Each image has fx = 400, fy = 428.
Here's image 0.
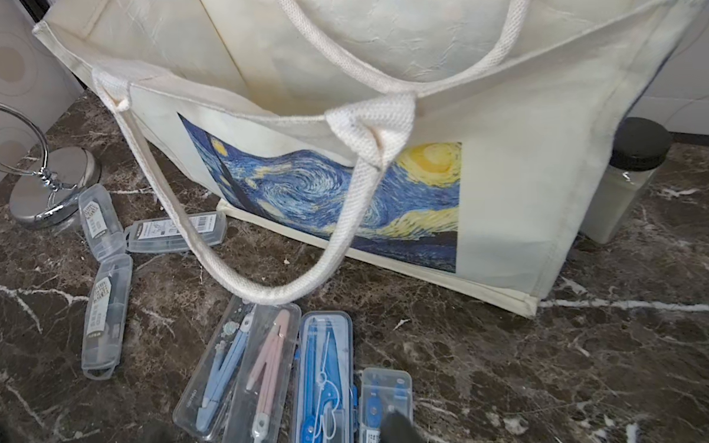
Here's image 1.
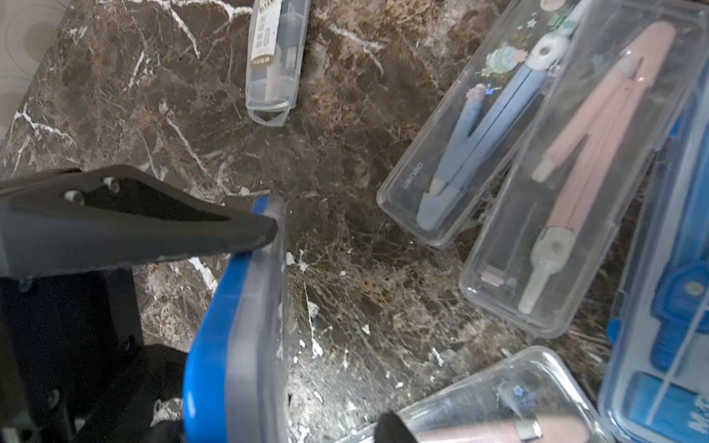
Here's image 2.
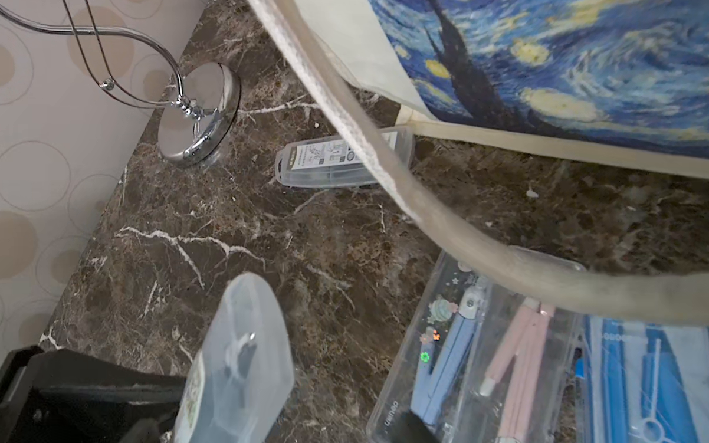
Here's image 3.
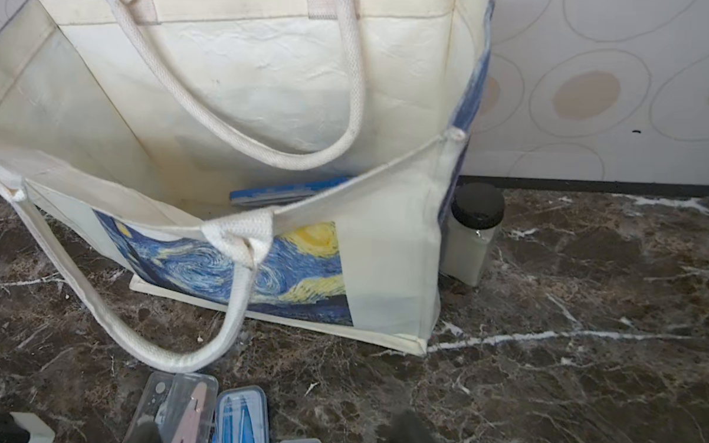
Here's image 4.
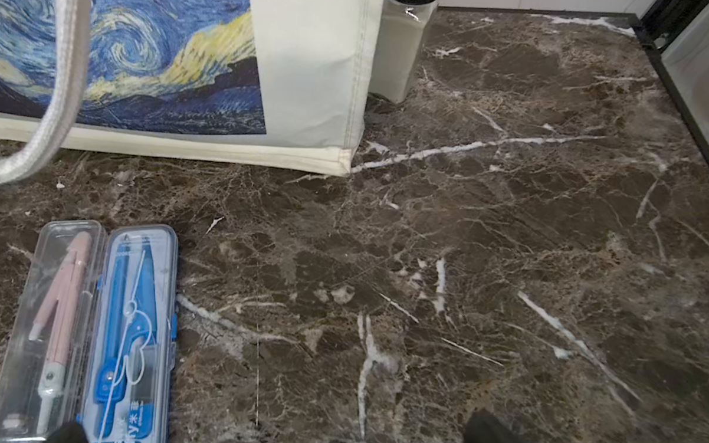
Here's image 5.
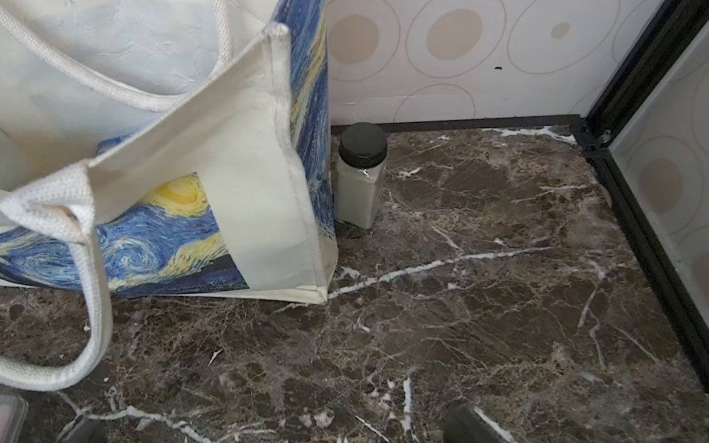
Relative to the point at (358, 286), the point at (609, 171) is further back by 153 mm.
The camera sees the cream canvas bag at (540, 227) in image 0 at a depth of 278 mm.
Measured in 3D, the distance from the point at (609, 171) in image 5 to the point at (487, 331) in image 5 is 291 mm.
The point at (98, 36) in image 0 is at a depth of 262 mm.
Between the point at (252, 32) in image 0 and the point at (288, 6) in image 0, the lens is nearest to the point at (288, 6) in image 0.
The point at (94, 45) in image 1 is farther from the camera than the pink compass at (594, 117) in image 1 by 221 mm.
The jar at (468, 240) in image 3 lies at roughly 401 mm from the camera.
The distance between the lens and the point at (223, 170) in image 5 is 217 mm.
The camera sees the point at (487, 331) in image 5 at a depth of 389 mm.
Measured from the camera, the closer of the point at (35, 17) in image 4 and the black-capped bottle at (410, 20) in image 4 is the point at (35, 17) in image 4.
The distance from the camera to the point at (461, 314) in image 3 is 440 mm.
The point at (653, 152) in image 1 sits 195 mm from the camera.
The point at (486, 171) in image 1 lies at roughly 214 mm from the camera.
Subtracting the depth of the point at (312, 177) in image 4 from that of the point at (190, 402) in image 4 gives -96 mm.
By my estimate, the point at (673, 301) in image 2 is 139 mm from the camera.
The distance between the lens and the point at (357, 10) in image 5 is 435 mm.
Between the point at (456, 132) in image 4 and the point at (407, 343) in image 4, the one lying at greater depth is the point at (456, 132) in image 4.
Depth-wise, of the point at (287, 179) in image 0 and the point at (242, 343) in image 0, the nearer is the point at (287, 179) in image 0.
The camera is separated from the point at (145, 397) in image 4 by 215 mm.
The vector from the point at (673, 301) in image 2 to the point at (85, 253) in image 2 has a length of 661 mm.
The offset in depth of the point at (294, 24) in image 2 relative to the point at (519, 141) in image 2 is -184 mm.
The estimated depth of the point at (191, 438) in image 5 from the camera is 311 mm.
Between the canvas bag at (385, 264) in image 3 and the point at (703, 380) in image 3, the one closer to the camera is the canvas bag at (385, 264) in image 3.
